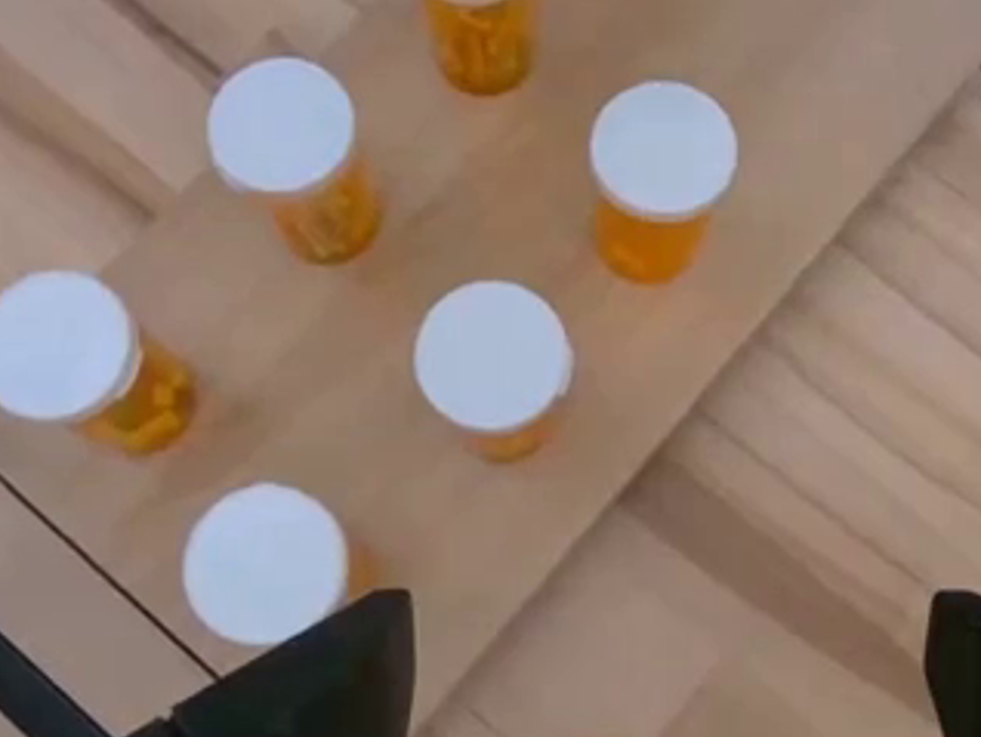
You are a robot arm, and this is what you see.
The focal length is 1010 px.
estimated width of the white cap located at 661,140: 4.5 centimetres
